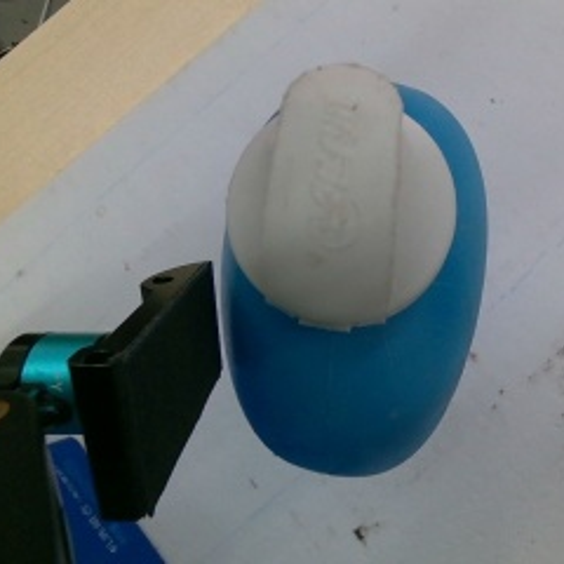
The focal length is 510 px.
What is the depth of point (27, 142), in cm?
29.8
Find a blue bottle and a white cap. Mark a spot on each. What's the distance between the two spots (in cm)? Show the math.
Blue bottle: at (356, 252), depth ≈ 6.3 cm
White cap: at (341, 212), depth ≈ 6.2 cm
Difference across the image ≈ 0.5 cm
Depth difference = 6.3 - 6.2 = 0.1 cm
Straight-line distance = √(difference across the image² + depth difference²) = √(0.5² + 0.1²) = 0.5 cm
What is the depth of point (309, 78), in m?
0.06
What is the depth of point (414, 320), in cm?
8.8
